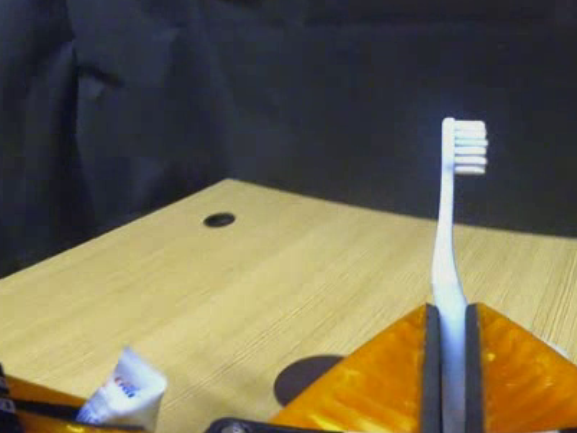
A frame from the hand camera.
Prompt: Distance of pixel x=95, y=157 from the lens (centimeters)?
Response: approximately 87.9 centimeters

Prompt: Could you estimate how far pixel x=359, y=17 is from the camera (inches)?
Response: approximately 19.5 inches

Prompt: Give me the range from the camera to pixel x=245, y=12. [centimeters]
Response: approximately 61.7 centimeters

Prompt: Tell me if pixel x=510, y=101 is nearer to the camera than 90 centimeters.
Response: yes

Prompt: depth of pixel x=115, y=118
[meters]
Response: approximately 0.837 meters

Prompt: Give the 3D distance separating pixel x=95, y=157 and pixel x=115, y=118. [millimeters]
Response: approximately 106 millimeters

